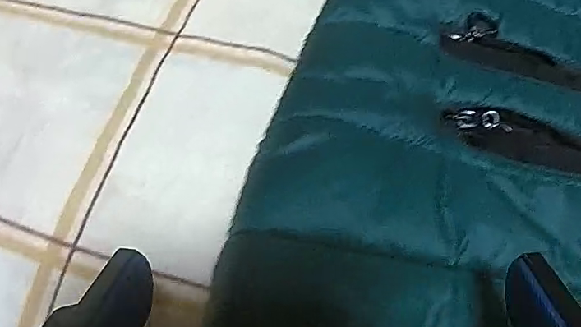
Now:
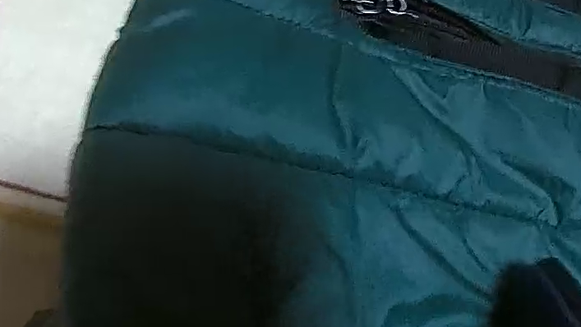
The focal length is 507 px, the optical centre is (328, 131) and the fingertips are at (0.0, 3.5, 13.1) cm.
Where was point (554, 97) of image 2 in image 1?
out of view
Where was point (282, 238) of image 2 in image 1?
[394, 320]
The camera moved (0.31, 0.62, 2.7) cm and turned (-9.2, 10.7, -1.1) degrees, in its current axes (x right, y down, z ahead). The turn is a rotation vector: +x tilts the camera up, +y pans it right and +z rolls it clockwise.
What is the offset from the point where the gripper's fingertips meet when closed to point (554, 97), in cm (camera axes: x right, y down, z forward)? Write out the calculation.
Same point in image 1: out of view, so can't triangulate
Depth: about 14.3 cm
Right of the camera: about 6.9 cm
Down from the camera: about -1.0 cm
From the fingertips = (right, down, depth) - fingertips = (6.9, -1.0, 14.3) - (0.0, 3.5, 13.1) = (6.9, -4.5, 1.2) cm
Would the fingertips close on that exact spot? no
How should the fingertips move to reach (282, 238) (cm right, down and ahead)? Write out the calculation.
Same point in image 1: (394, 320)
Lens distortion: too large to triangulate
Depth: about 9.8 cm
Right of the camera = (x - centre x) * depth / focal length = (282 - 328) * 9.8 / 507 = -0.9 cm
Down from the camera = (y - centre y) * depth / focal length = (238 - 131) * 9.8 / 507 = 2.1 cm
From the fingertips = (right, down, depth) - fingertips = (-0.9, 2.1, 9.8) - (0.0, 3.5, 13.1) = (-0.9, -1.4, -3.3) cm
Would the fingertips close on that exact spot? no
